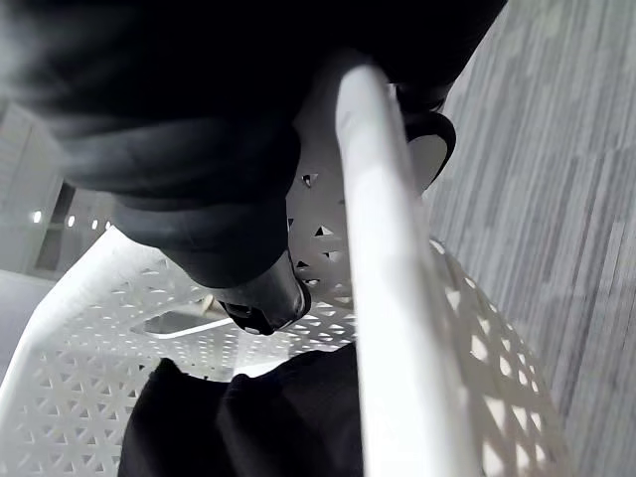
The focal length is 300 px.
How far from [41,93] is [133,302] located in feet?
0.394

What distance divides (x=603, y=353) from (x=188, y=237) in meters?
0.706

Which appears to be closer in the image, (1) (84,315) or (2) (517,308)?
(1) (84,315)

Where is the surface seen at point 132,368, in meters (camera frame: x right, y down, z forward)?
(-0.120, 0.081, 0.202)

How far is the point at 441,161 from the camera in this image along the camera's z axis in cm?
13.0

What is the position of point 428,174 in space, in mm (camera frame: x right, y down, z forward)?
(47, -30, 119)

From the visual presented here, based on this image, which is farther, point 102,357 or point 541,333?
point 541,333

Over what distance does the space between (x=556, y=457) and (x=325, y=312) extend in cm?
8.7

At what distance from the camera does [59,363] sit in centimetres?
18.2

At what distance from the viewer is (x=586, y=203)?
581mm

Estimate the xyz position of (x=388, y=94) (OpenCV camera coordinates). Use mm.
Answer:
(14, -27, 53)

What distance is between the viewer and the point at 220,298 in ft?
0.267

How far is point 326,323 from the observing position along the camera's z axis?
0.479 feet

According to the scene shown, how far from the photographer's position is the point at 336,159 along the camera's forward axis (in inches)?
2.54

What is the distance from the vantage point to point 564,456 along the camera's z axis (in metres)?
0.080

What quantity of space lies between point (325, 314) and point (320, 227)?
0.065 m

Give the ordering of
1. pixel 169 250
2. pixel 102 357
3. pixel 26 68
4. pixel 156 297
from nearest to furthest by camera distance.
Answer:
pixel 26 68 → pixel 169 250 → pixel 156 297 → pixel 102 357

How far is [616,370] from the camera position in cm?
47.6

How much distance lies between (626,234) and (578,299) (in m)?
0.137

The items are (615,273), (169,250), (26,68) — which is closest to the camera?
(26,68)

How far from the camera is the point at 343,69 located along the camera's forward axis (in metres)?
0.053

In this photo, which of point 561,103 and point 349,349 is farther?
point 561,103

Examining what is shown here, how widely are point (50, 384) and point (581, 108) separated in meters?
0.947
